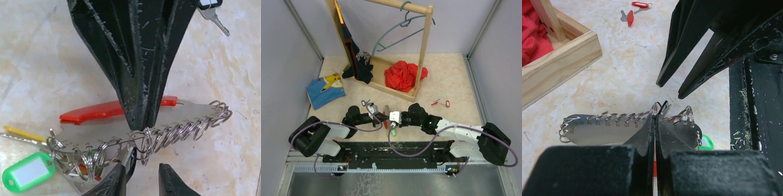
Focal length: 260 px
<question>Is it a move to the right to line the TCP up with the red curved strap near column 110, row 110? Answer yes or no.</question>
<answer>no</answer>
<question>The red curved strap near column 110, row 110 — how far ahead of the fingertips along the approach axis? (in metres) Digits only.</question>
<answer>0.067</answer>
<question>how far ahead of the gripper tips is the dark-headed key near column 211, row 3 along its axis
(in metres) Digits only.</question>
<answer>0.249</answer>
<question>Find the left/right offset of the dark-headed key near column 211, row 3 relative to the tips of the gripper. (in metres) Digits only. Use signs: + is right.</question>
<answer>+0.080</answer>
